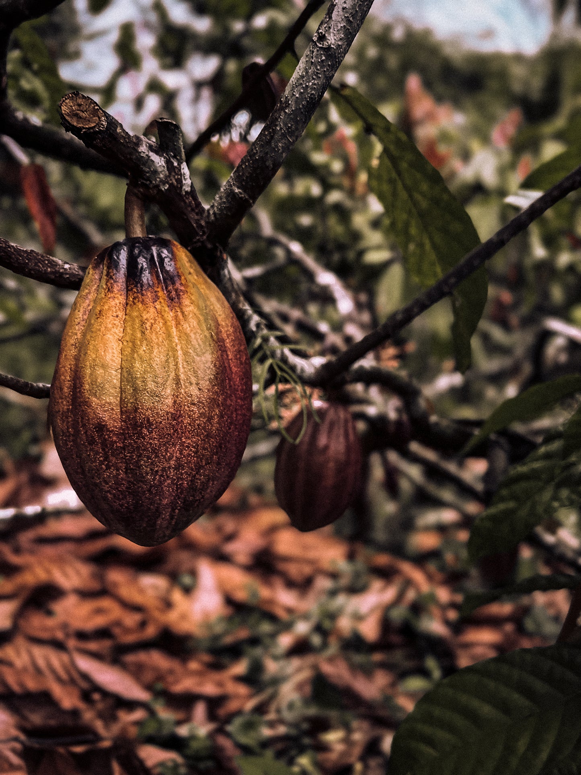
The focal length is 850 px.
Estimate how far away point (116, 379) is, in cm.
45.6
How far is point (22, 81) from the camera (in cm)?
81.3
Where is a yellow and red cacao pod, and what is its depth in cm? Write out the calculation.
Pixel: (151, 391)
Edges: (148, 237), (151, 544)
Size in pixels = sqrt((151 - 148)^2 + (544 - 237)^2) = 307 px
Real size ≈ 16.8 cm
Depth = focal length * real size / size in pixels = 850 * 16.8 / 307 = 46.5 cm
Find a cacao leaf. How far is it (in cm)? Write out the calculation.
Pixel: (423, 219)
Edges: (349, 87), (470, 361)
Size in pixels = sqrt((470 - 349)^2 + (361 - 87)^2) = 300 px
Real size ≈ 21.9 cm
Depth = focal length * real size / size in pixels = 850 * 21.9 / 300 = 62.0 cm
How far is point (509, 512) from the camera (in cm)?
57.7
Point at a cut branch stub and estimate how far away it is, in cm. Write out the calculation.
Pixel: (142, 163)
Edges: (66, 95), (204, 222)
Size in pixels = sqrt((204 - 66)^2 + (222 - 95)^2) = 188 px
Real size ≈ 10.6 cm
Depth = focal length * real size / size in pixels = 850 * 10.6 / 188 = 47.9 cm
